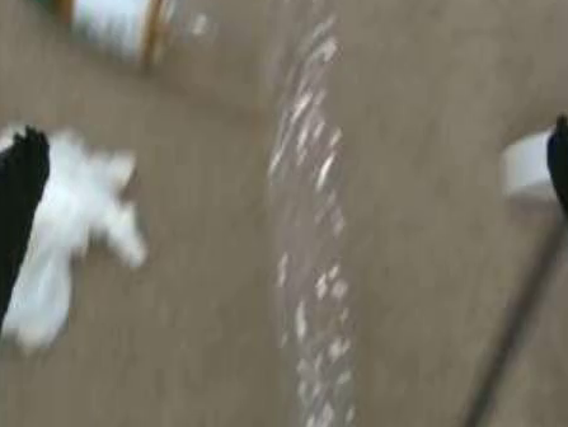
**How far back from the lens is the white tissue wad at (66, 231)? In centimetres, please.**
That's 34.6 centimetres.

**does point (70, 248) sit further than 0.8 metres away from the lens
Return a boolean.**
false

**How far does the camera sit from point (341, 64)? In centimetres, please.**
Maybe 39.3 centimetres.

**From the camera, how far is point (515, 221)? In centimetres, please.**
It's roughly 39.1 centimetres from the lens.

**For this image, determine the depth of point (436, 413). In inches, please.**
14.4 inches or so.

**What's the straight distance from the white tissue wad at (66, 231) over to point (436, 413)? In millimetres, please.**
About 222 millimetres.

